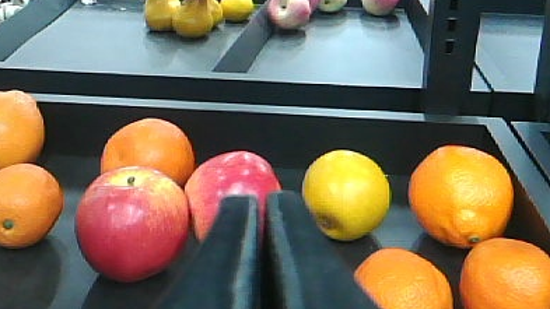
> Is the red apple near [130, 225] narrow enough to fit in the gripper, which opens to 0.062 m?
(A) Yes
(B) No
(B) No
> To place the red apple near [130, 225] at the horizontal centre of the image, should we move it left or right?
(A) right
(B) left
(A) right
